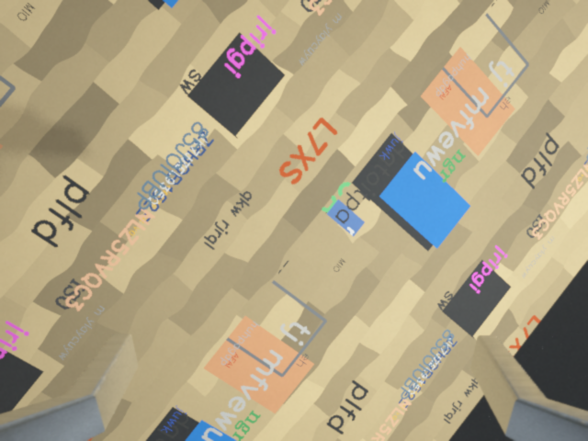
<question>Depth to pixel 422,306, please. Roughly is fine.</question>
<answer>roughly 30 cm</answer>
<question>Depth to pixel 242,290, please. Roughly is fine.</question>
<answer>roughly 27 cm</answer>
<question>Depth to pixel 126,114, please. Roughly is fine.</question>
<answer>roughly 23 cm</answer>
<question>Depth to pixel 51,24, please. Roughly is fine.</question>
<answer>roughly 22 cm</answer>
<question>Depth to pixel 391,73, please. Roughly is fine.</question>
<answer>roughly 27 cm</answer>
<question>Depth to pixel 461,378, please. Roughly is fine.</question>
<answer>roughly 32 cm</answer>
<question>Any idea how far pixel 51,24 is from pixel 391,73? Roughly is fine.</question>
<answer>roughly 21 cm</answer>
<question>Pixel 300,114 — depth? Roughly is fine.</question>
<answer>roughly 26 cm</answer>
